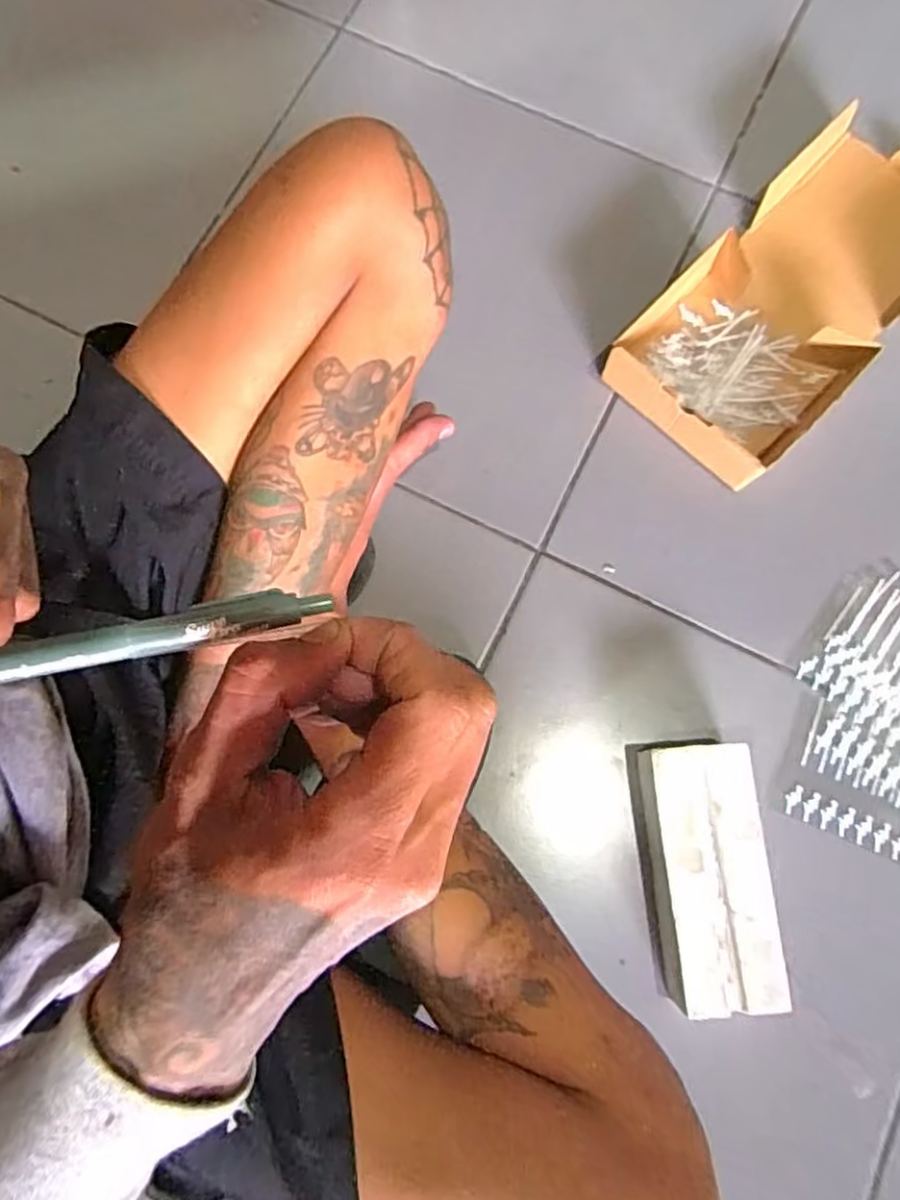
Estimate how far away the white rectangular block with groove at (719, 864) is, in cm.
50.1
